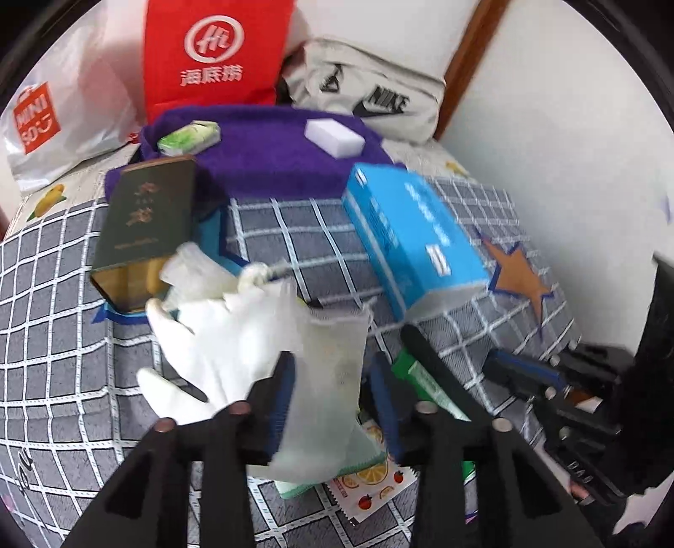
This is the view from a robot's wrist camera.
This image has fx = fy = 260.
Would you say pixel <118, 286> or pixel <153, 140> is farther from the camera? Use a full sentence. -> Checking pixel <118, 286> against pixel <153, 140>, the farther from the camera turns out to be pixel <153, 140>.
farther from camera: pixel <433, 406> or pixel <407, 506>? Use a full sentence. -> Between pixel <433, 406> and pixel <407, 506>, the greater distance from the camera belongs to pixel <407, 506>.
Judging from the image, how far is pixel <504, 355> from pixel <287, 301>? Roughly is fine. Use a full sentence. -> The estimated distance from pixel <287, 301> to pixel <504, 355> is 14cm.
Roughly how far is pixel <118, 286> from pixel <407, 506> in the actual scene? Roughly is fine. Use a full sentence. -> From pixel <118, 286> to pixel <407, 506> it is 26cm.
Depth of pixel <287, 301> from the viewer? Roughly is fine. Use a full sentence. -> As far as I can tell, pixel <287, 301> is 15cm from the camera.
